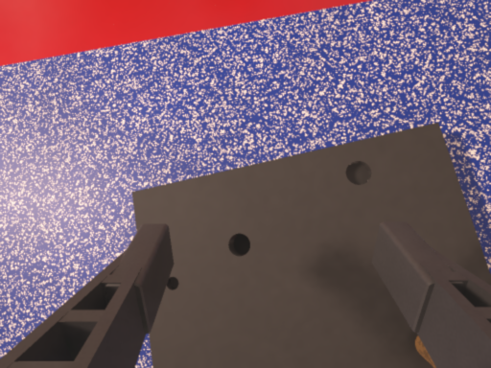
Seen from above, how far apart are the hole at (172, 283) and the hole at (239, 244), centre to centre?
46 millimetres.

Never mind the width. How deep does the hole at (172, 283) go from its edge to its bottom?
6 millimetres.

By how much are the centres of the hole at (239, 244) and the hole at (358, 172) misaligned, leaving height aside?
80 millimetres.

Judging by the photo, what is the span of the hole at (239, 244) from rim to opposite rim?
13 millimetres.

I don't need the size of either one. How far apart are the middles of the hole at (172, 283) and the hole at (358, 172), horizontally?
126 millimetres.

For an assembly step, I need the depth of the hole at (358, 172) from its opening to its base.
6 millimetres.

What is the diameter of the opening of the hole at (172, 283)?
8 millimetres.

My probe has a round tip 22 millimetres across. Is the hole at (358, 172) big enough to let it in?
No.

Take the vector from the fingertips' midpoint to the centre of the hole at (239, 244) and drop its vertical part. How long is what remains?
23 millimetres.

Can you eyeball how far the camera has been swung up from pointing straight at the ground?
13°.

